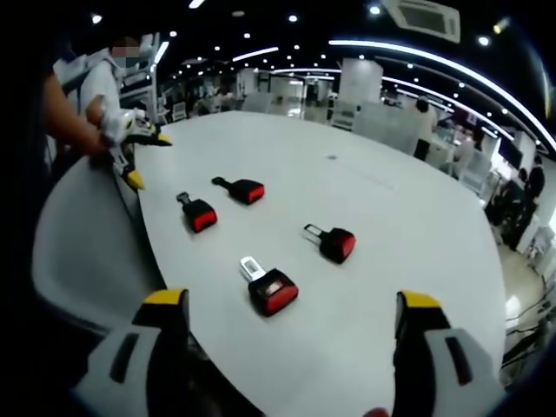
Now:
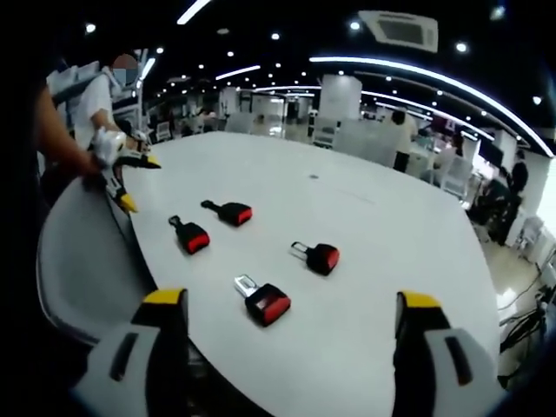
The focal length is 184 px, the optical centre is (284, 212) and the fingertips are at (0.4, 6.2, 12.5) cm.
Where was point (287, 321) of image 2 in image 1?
[294, 311]
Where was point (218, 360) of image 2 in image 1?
[215, 352]
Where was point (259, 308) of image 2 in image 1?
[263, 295]
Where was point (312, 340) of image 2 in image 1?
[317, 335]
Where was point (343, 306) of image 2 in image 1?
[355, 298]
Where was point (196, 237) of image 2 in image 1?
[203, 215]
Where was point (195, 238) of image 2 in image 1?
[202, 216]
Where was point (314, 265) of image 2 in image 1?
[328, 251]
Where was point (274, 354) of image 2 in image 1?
[275, 347]
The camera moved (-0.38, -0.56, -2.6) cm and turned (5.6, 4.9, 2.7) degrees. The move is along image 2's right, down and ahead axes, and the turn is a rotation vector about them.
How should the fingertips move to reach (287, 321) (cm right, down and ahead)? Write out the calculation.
In image 1: (294, 311)
Lens distortion: too large to triangulate
Depth by eye ~ 21.9 cm
Right of the camera ~ 0.5 cm
Down from the camera ~ 15.0 cm
From the fingertips = (right, down, depth) - fingertips = (0.5, 15.0, 21.9) - (0.4, 6.2, 12.5) = (0.1, 8.8, 9.4) cm
Would the fingertips close on that exact spot? no
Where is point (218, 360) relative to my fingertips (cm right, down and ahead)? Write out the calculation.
In image 1: (215, 352)
Lens distortion: too large to triangulate
Depth by eye ~ 15.7 cm
Right of the camera ~ -8.0 cm
Down from the camera ~ 18.0 cm
From the fingertips = (right, down, depth) - fingertips = (-8.0, 18.0, 15.7) - (0.4, 6.2, 12.5) = (-8.4, 11.8, 3.2) cm
Would the fingertips close on that exact spot? no
